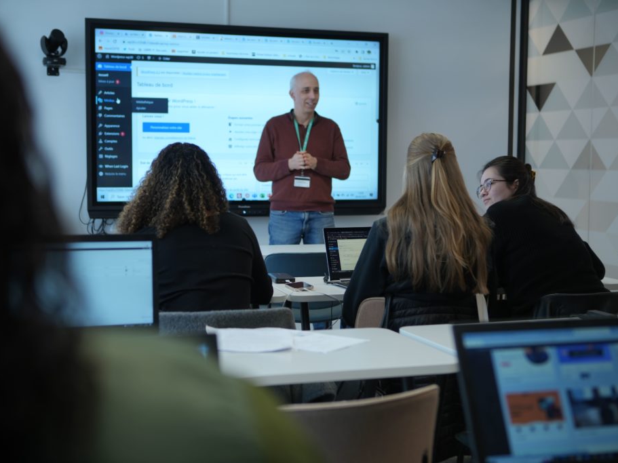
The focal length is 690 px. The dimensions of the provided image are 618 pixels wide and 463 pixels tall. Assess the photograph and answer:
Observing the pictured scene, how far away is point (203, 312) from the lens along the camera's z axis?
2232 mm

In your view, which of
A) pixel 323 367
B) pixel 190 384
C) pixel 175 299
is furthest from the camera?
pixel 175 299

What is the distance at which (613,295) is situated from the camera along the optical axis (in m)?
2.72

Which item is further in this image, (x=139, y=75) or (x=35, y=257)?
(x=139, y=75)

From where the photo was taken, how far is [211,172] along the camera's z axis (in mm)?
2708

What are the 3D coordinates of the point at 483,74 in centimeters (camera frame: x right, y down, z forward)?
(172, -154, 681)

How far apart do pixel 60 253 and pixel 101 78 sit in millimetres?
5488

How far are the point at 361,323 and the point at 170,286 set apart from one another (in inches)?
33.1

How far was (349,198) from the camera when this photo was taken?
6266 mm

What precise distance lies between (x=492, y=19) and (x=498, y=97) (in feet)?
2.50

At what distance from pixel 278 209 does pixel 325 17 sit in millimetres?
1916

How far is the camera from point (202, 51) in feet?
19.0

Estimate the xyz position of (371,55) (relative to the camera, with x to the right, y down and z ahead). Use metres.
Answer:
(0.56, -1.59, 6.22)

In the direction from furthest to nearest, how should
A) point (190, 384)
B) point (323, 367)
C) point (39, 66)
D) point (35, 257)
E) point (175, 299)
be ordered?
point (39, 66) > point (175, 299) > point (323, 367) > point (190, 384) > point (35, 257)

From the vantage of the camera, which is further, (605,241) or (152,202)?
(605,241)

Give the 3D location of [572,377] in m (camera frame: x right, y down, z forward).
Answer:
(0.44, 0.25, 1.16)

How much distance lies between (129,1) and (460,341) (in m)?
5.36

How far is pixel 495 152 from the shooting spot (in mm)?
6932

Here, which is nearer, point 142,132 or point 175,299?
point 175,299

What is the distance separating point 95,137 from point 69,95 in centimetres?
44

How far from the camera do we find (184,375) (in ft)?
1.72

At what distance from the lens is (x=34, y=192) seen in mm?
420

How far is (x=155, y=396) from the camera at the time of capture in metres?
0.49
